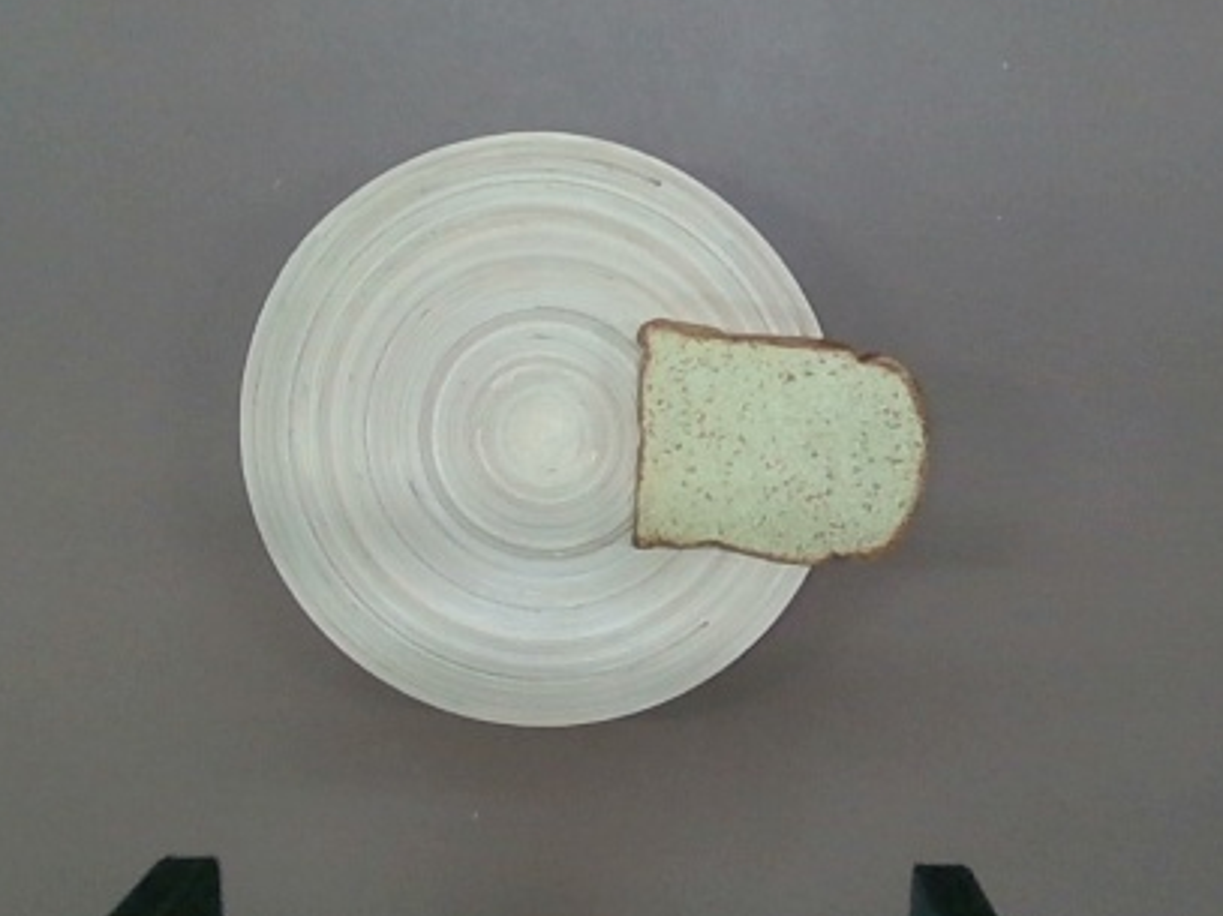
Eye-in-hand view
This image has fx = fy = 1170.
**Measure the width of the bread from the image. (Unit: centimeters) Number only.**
14.1

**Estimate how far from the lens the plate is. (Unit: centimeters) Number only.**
61.4

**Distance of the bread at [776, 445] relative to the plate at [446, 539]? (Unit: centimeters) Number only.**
18.3

